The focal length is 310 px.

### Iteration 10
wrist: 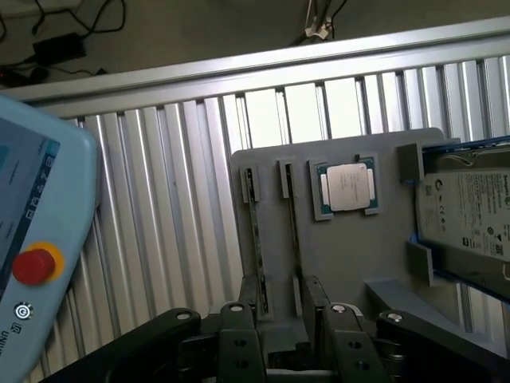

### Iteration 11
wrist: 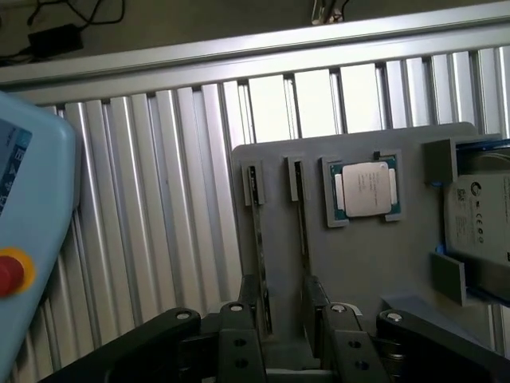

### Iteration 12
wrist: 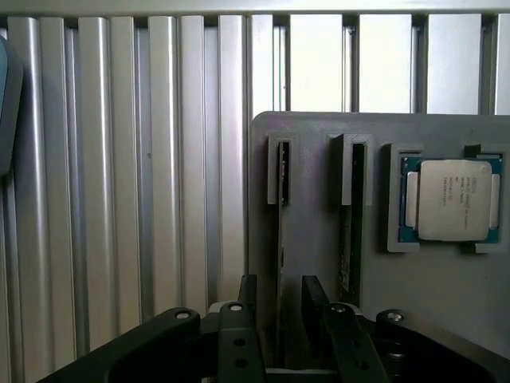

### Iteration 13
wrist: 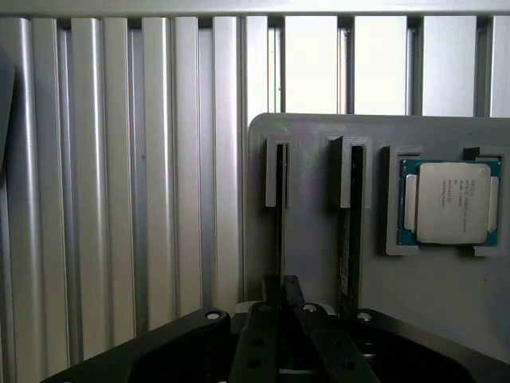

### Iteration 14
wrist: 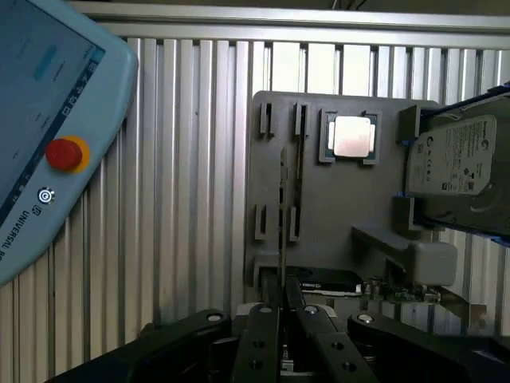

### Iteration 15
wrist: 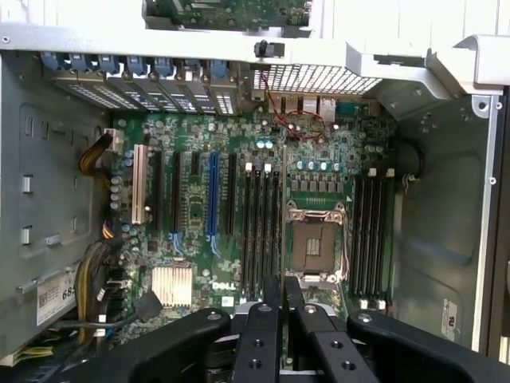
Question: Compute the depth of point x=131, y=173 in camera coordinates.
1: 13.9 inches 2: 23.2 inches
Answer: 1

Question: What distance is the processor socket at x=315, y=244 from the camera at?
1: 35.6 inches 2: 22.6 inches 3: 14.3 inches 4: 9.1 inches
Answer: 3

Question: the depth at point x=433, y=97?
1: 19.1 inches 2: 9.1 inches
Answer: 2

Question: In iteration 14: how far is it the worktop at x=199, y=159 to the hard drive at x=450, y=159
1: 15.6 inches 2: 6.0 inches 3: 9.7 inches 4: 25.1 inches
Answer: 3

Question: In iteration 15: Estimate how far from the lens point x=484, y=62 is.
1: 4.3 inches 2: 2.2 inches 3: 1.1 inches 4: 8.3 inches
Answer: 4

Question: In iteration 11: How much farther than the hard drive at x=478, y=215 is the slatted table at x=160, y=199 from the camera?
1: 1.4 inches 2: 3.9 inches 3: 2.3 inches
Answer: 3

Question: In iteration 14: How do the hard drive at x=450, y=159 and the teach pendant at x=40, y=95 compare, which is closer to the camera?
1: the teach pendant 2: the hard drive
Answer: 2

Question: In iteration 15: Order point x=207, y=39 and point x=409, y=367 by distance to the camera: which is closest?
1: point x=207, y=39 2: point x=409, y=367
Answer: 2

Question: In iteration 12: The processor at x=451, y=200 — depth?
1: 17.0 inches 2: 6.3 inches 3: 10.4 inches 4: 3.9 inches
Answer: 2

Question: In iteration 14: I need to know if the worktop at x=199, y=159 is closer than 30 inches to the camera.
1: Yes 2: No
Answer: 1

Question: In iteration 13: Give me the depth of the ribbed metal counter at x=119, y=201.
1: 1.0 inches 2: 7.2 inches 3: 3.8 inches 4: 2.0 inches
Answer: 2

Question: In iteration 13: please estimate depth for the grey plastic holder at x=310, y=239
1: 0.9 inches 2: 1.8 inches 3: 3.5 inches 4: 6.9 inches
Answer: 4

